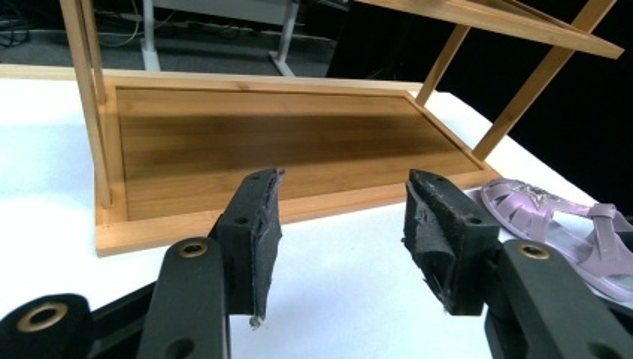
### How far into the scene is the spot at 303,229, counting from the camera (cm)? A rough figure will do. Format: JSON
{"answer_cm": 29}

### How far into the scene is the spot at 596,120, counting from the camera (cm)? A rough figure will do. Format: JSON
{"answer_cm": 86}

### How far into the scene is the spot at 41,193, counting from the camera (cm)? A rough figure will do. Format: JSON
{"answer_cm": 24}

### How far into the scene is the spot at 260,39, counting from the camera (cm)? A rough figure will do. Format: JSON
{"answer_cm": 229}

